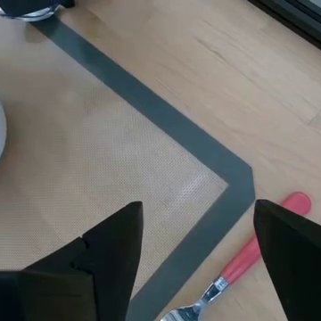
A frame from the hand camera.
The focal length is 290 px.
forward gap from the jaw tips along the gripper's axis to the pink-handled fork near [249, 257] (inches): 3.8
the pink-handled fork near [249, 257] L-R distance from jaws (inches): right by 2.1
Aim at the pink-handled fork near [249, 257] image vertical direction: down
